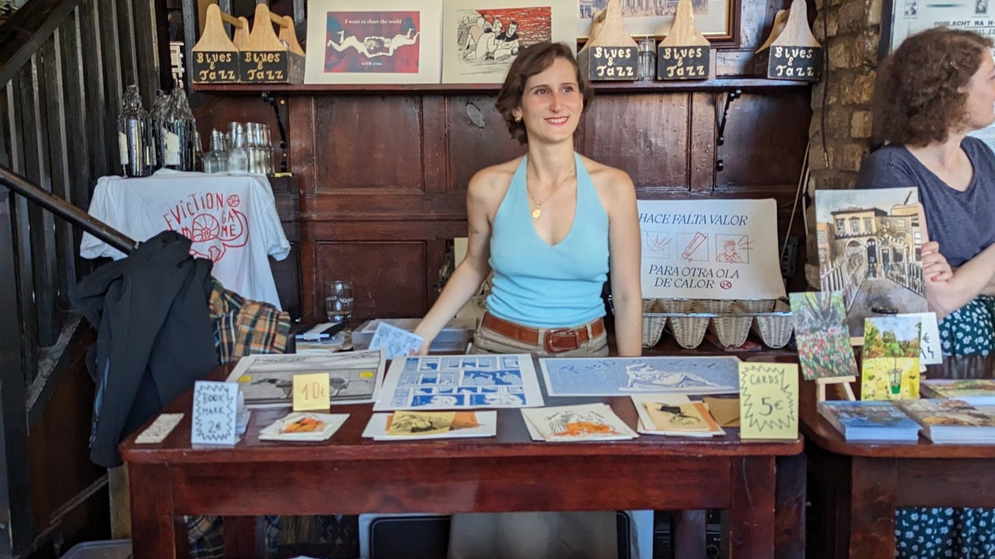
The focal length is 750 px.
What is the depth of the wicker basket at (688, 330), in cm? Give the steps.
Opposite edges: (668, 326), (708, 326)
Physical size ≈ 13.4 cm
Size in pixels = 708 − 668 = 40 px
Depth = focal length × physical size / size in pixels = 750 × 13.4 / 40 = 251.2 cm
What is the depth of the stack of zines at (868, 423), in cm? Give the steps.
Opposite edges: (827, 421), (915, 421)
Physical size ≈ 14.0 cm
Size in pixels = 915 − 827 = 88 px
Depth = focal length × physical size / size in pixels = 750 × 14.0 / 88 = 119.3 cm
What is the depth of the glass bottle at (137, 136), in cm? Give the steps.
Opposite edges: (132, 85), (136, 177)
Physical size ≈ 33.1 cm
Size in pixels = √((136 − 132)² + (177 − 85)²) = 92 px
Depth = focal length × physical size / size in pixels = 750 × 33.1 / 92 = 269.8 cm
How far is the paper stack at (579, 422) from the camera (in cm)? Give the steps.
Opposite edges: (521, 410), (638, 435)
Physical size ≈ 19.7 cm
Size in pixels = √((638 − 521)² + (435 − 410)²) = 120 px
Depth = focal length × physical size / size in pixels = 750 × 19.7 / 120 = 123.1 cm
